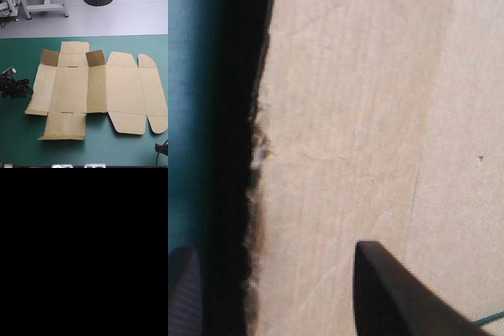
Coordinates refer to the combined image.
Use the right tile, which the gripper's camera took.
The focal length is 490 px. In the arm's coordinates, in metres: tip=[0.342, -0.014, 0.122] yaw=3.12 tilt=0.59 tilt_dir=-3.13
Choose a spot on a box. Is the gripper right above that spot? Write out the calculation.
Box: pixel (374, 137)
Spot straight below the gripper: (205, 220)
Offset right in the image ≈ 0.065 m
Offset up in the image ≈ 0.015 m
Image right, in the arm's axes = (cos(yaw), sin(yaw)) = (cos(3.12), sin(3.12)) = (-1.000, 0.022)
Image up, in the arm's axes = (-sin(yaw), cos(yaw)) = (-0.022, -1.000)
Move = offset right × image right + offset up × image up = 0.065 × (-1.000, 0.022) + 0.015 × (-0.022, -1.000) = (-0.065, -0.014) m
New position = tip + move = (0.342, -0.014) + (-0.065, -0.014) = (0.277, -0.028) m
Length of the move = √((-0.065)² + (-0.014)²) = 0.066 m
Lined up (within 0.02 m)? 0.066 ≥ 0.02, so no
